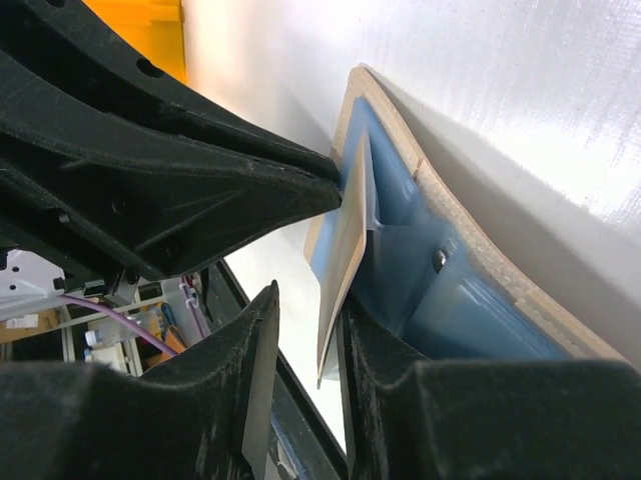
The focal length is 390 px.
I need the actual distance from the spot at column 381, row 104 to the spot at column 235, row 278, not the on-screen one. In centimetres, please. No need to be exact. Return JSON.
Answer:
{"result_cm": 28}
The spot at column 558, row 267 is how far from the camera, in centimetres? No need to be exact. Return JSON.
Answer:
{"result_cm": 9}
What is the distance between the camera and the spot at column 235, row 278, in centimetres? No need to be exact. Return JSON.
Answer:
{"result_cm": 37}
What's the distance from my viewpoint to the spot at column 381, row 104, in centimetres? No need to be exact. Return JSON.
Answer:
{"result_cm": 13}
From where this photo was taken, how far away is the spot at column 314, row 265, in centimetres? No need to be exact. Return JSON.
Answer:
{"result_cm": 20}
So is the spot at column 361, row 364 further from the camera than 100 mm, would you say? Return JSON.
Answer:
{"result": false}
